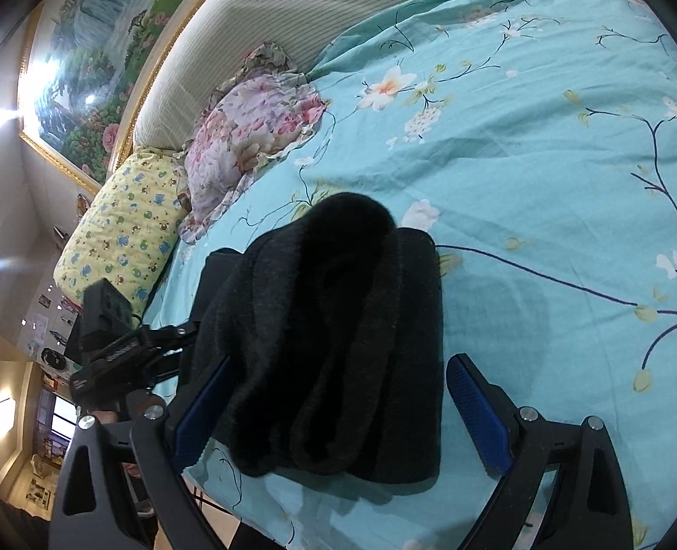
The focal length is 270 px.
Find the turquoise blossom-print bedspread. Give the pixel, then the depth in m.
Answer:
(543, 186), 0.107 m

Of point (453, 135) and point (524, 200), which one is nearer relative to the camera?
point (524, 200)

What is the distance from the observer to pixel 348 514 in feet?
0.319

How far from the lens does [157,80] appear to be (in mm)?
483

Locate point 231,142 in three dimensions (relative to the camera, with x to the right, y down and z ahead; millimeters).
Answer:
(-216, -268, 478)

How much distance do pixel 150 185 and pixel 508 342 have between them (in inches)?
33.08

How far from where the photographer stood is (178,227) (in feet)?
2.085

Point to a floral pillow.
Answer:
(246,138)

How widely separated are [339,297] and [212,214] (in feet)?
1.823

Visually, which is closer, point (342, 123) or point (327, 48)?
point (342, 123)

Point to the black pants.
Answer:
[339, 341]

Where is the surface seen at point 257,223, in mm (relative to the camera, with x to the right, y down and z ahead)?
(-117, -74, 379)

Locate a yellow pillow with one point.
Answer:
(121,226)

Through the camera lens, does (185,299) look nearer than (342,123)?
No

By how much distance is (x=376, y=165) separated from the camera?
23.5 cm

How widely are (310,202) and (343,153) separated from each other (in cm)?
7.6

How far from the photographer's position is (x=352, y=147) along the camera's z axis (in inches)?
11.80

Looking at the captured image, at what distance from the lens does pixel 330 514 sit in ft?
0.337

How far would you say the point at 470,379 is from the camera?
0.281 ft

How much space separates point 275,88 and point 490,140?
1.541 feet

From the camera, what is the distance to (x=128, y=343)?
0.165m
